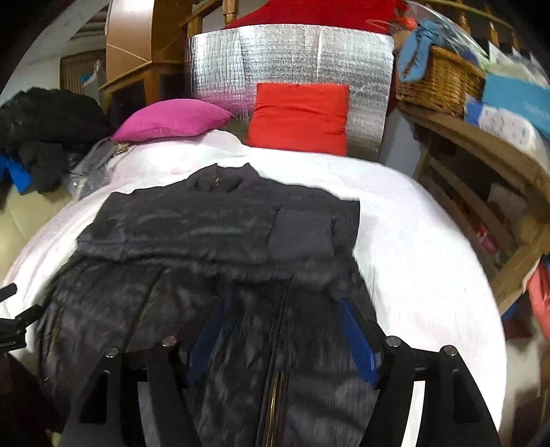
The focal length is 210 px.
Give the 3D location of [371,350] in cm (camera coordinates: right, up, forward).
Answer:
(3.6, -4.2, 6.9)

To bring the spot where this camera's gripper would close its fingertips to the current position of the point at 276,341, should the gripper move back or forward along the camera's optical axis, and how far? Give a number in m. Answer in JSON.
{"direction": "forward", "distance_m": 0.055}

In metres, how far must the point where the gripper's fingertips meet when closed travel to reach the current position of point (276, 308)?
0.086

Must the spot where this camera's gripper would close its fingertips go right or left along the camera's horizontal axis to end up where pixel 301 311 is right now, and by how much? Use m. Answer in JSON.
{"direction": "right", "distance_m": 0.023}

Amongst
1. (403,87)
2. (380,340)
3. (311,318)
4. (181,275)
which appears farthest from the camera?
(403,87)

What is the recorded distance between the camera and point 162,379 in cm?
4.9

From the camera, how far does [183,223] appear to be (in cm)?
27.2

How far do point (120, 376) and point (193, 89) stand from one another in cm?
120.1

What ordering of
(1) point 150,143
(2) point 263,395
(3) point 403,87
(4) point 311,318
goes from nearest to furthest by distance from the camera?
(2) point 263,395 → (4) point 311,318 → (3) point 403,87 → (1) point 150,143

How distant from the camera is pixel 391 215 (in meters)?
0.381

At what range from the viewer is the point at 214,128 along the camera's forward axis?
0.677 metres

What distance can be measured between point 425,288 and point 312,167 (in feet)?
1.367

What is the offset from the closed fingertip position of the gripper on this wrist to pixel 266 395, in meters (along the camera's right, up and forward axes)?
(-0.011, -0.095, 0.016)

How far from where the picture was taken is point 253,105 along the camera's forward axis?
85.7 cm

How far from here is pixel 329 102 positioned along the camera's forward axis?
0.698 metres

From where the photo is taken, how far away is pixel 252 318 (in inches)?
7.93

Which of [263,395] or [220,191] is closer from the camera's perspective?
[263,395]

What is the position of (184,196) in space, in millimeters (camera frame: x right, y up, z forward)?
(-166, 81, 343)

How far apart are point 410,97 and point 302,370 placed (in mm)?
767

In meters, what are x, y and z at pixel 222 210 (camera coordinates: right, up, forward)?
(-0.082, 0.046, 0.300)

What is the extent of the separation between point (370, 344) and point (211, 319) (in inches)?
2.74

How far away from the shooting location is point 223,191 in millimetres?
401

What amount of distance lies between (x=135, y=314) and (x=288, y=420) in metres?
0.198

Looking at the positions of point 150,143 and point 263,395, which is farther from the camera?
point 150,143

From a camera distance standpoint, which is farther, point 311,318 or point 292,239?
point 292,239

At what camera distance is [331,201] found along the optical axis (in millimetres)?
345

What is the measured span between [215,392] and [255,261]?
0.468ft
